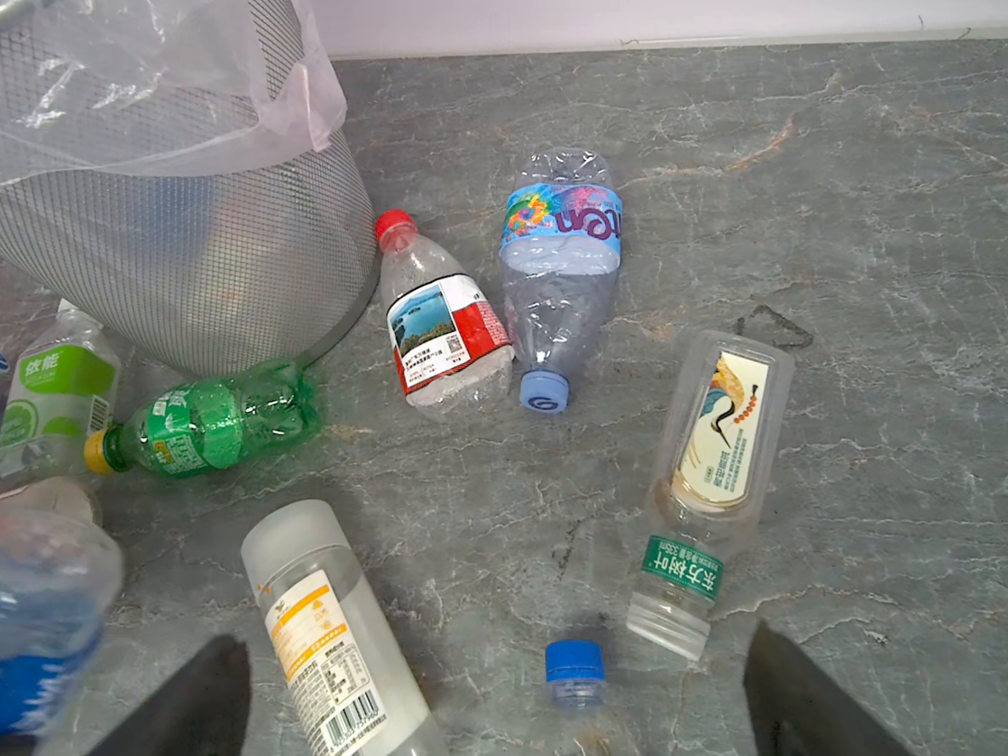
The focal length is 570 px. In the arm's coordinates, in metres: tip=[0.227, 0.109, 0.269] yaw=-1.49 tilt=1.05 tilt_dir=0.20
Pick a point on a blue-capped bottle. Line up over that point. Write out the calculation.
Blue-capped bottle: at (582, 742)
Spot straight below the gripper: (582, 721)
Gap right in the picture ≈ -0.001 m
Gap up in the picture ≈ -0.008 m
Picture right, in the arm's axes = (cos(yaw), sin(yaw)) = (cos(-1.49), sin(-1.49)) = (0.081, -0.997)
Picture up, in the arm's axes = (-sin(yaw), cos(yaw)) = (0.997, 0.081)
Move = gap right × picture right + gap up × picture up = -0.001 × (0.081, -0.997) + (-0.008) × (0.997, 0.081) = (-0.008, 0.000) m
New position = tip + move = (0.227, 0.109) + (-0.008, 0.000) = (0.219, 0.109) m
Length of the move = √((-0.008)² + 0.000²) = 0.008 m
Lined up to begin with (within 0.02 m)? 0.008 < 0.02, so yes
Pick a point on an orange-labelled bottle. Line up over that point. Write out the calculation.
Orange-labelled bottle: at (343, 661)
Spot straight below the gripper: (582, 721)
Gap right in the picture ≈ -0.119 m
Gap up in the picture ≈ 0.023 m
Picture right, in the arm's axes = (cos(yaw), sin(yaw)) = (cos(-1.49), sin(-1.49)) = (0.081, -0.997)
Picture up, in the arm's axes = (-sin(yaw), cos(yaw)) = (0.997, 0.081)
Move = gap right × picture right + gap up × picture up = -0.119 × (0.081, -0.997) + 0.023 × (0.997, 0.081) = (0.013, 0.121) m
New position = tip + move = (0.227, 0.109) + (0.013, 0.121) = (0.240, 0.230) m
Length of the move = √(0.013² + 0.121²) = 0.122 m
Lined up to begin with (within 0.02 m)? 0.122 ≥ 0.02, so no
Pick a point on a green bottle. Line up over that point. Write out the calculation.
Green bottle: at (209, 424)
Spot straight below the gripper: (582, 721)
Gap right in the picture ≈ -0.231 m
Gap up in the picture ≈ 0.154 m
Picture right, in the arm's axes = (cos(yaw), sin(yaw)) = (cos(-1.49), sin(-1.49)) = (0.081, -0.997)
Picture up, in the arm's axes = (-sin(yaw), cos(yaw)) = (0.997, 0.081)
Move = gap right × picture right + gap up × picture up = -0.231 × (0.081, -0.997) + 0.154 × (0.997, 0.081) = (0.135, 0.243) m
New position = tip + move = (0.227, 0.109) + (0.135, 0.243) = (0.362, 0.352) m
Length of the move = √(0.135² + 0.243²) = 0.278 m
Lined up to begin with (within 0.02 m)? 0.278 ≥ 0.02, so no
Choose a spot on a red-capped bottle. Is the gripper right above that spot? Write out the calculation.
Red-capped bottle: at (444, 325)
Spot straight below the gripper: (582, 721)
Gap right in the picture ≈ -0.079 m
Gap up in the picture ≈ 0.221 m
Picture right, in the arm's axes = (cos(yaw), sin(yaw)) = (cos(-1.49), sin(-1.49)) = (0.081, -0.997)
Picture up, in the arm's axes = (-sin(yaw), cos(yaw)) = (0.997, 0.081)
Move = gap right × picture right + gap up × picture up = -0.079 × (0.081, -0.997) + 0.221 × (0.997, 0.081) = (0.214, 0.097) m
New position = tip + move = (0.227, 0.109) + (0.214, 0.097) = (0.441, 0.206) m
Length of the move = √(0.214² + 0.097²) = 0.235 m
Lined up (within 0.02 m)? 0.235 ≥ 0.02, so no
